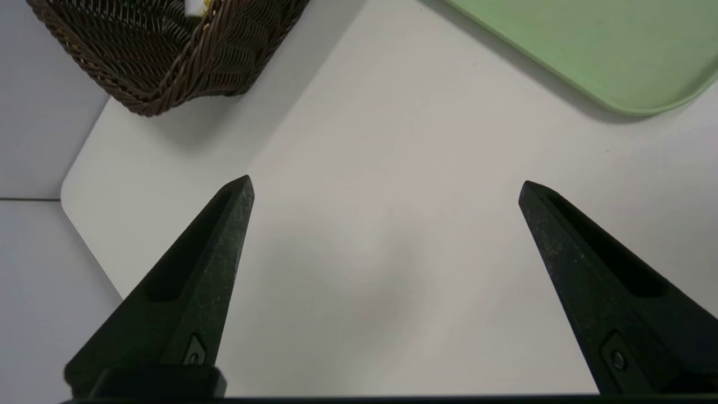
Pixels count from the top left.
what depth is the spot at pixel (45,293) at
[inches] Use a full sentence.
The spot at pixel (45,293) sits 14 in from the camera.

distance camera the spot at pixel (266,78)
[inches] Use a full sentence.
Relative to the camera, the spot at pixel (266,78) sits at a depth of 13 in.

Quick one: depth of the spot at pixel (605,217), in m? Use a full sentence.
The spot at pixel (605,217) is at a depth of 0.23 m.

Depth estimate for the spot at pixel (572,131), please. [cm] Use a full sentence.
The spot at pixel (572,131) lies at roughly 24 cm from the camera.

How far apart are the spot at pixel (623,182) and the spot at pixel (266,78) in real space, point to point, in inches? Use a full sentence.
The distance separating the spot at pixel (623,182) and the spot at pixel (266,78) is roughly 11 in.

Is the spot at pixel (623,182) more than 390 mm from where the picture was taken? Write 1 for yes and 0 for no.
0

